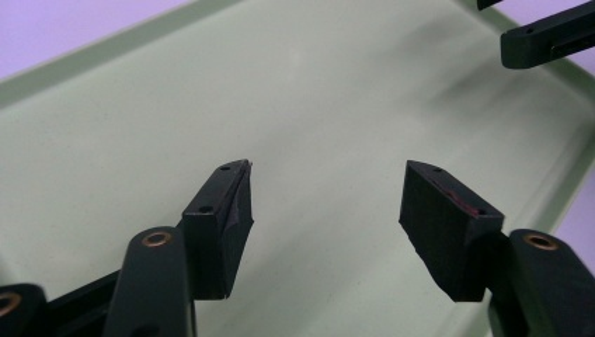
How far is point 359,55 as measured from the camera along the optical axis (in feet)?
0.979

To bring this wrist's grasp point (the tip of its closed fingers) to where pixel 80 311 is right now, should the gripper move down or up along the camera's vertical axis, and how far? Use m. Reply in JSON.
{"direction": "down", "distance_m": 0.024}

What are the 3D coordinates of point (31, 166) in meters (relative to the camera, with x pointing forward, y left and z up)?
(0.192, 0.169, 0.001)

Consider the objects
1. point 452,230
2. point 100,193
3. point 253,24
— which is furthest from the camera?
point 253,24

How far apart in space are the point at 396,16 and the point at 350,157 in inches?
7.07

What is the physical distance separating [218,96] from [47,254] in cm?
15.7

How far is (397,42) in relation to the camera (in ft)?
1.023

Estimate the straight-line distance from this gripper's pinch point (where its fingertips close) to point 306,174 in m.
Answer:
0.132

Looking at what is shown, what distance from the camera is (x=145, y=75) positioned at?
0.795 feet

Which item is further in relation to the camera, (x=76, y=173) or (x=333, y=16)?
(x=333, y=16)

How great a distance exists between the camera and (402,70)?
301mm

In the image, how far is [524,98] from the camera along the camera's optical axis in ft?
1.024

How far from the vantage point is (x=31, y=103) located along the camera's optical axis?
8.11 inches

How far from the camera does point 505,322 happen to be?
0.065m

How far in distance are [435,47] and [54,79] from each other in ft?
1.125

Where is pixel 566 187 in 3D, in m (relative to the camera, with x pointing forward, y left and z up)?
(0.268, -0.240, -0.017)

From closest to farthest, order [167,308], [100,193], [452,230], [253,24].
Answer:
[167,308], [452,230], [100,193], [253,24]

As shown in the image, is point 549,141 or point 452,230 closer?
point 452,230

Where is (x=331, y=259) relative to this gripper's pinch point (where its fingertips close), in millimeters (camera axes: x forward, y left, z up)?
(109, -15, -60)

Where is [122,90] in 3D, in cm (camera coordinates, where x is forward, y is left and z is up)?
(23.1, 13.3, 5.9)

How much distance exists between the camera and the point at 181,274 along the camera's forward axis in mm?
60

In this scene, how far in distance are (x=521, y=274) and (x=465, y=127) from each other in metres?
0.264

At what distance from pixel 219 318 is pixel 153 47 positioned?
0.718 feet

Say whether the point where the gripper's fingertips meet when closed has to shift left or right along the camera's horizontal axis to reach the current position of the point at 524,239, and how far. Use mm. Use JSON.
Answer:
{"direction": "right", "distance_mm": 41}

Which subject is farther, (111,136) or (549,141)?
(549,141)

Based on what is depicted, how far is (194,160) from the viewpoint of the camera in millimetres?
224

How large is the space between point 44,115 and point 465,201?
10.02 inches
